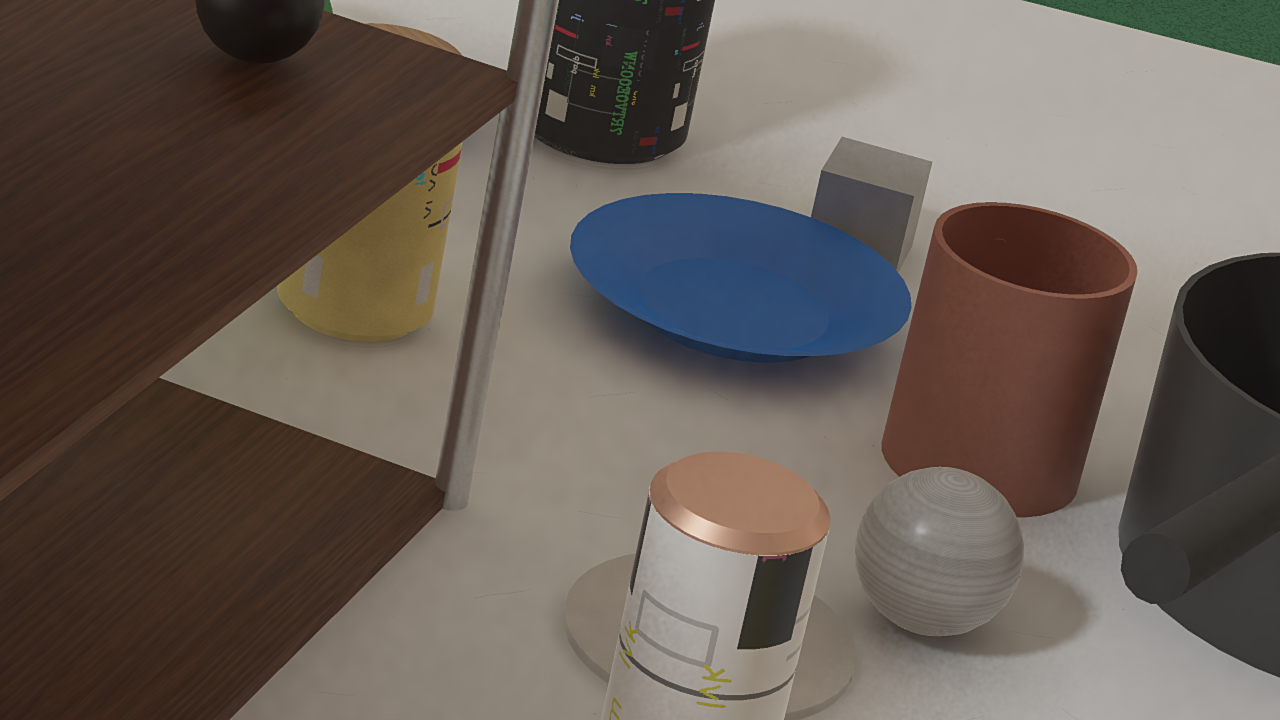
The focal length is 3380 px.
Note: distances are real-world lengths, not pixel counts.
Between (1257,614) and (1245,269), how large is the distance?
0.152 metres

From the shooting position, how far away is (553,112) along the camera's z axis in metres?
1.475

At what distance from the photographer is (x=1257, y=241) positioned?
1.537m

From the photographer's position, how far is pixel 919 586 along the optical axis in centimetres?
114.9

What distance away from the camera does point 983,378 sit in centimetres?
124.2

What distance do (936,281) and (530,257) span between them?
0.209m

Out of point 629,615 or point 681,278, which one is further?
point 681,278

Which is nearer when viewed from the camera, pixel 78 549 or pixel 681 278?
pixel 78 549

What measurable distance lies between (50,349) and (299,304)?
1.268ft

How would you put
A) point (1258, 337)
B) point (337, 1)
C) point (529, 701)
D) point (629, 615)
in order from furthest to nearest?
point (337, 1) → point (1258, 337) → point (529, 701) → point (629, 615)

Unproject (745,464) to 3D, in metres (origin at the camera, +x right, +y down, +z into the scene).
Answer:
(0.031, 0.030, 0.987)

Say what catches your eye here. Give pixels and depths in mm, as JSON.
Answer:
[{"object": "mug", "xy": [1010, 351], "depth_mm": 1235}, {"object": "block", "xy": [873, 196], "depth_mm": 1417}]

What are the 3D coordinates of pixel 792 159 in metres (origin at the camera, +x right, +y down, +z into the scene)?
(0.069, -0.090, 1.525)

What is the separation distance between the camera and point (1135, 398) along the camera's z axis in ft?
4.508

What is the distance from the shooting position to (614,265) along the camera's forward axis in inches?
54.01

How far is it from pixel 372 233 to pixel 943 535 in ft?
0.854

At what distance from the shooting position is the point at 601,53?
4.773ft

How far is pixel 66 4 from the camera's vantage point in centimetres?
111.2
